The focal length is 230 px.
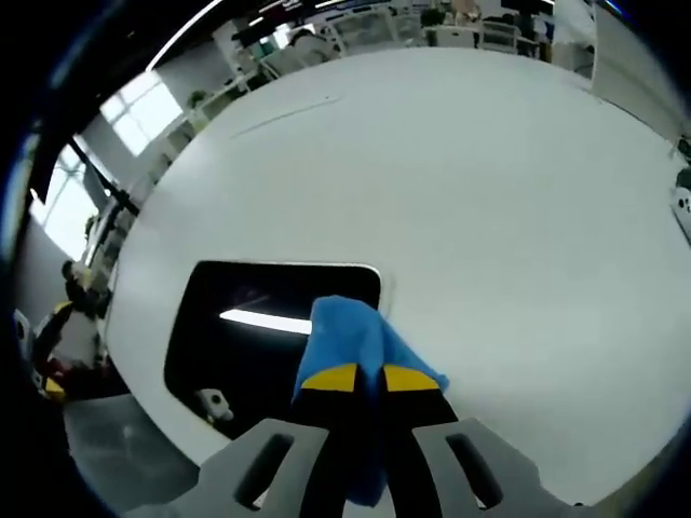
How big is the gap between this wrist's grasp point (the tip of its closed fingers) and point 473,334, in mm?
64

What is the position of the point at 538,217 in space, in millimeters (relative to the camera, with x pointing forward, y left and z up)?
(150, -157, 41)

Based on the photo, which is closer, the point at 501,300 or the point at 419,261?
the point at 501,300

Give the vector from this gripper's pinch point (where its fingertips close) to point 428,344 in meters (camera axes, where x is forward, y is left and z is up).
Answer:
(0.006, -0.033, 0.004)

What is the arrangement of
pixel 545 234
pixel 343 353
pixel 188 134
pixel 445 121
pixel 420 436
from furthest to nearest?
pixel 188 134, pixel 445 121, pixel 545 234, pixel 343 353, pixel 420 436

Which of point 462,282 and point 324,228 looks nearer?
point 462,282

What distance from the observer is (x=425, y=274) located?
0.156 meters

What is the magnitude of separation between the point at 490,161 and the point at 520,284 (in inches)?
5.41

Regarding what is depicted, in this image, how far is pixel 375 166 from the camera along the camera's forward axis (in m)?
0.225

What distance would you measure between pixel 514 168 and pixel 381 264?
0.175m

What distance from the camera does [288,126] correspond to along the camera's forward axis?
35.2 centimetres

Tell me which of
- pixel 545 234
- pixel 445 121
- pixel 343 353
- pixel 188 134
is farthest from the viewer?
pixel 188 134

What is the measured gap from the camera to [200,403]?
0.473 feet

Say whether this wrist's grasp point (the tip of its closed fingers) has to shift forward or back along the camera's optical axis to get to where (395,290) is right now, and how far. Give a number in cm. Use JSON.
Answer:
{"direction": "forward", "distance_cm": 2.9}

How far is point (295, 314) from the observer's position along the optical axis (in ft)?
0.540

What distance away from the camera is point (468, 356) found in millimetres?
123

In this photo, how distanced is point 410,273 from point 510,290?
7.4 centimetres

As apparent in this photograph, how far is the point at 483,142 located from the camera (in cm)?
20.7

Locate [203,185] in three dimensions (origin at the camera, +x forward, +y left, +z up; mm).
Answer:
(352, 302, 156)

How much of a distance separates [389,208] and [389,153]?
0.084m

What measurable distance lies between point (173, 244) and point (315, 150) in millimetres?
278

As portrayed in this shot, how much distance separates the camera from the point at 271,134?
36.0 centimetres

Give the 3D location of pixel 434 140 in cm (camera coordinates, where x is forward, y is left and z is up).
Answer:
(22.5, -8.9, 14.4)

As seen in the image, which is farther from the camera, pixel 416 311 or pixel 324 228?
pixel 324 228

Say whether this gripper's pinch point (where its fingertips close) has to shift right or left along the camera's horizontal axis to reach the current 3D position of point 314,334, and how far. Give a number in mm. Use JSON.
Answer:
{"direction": "left", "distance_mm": 38}

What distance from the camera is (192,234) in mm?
275

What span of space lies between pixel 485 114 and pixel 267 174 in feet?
1.061
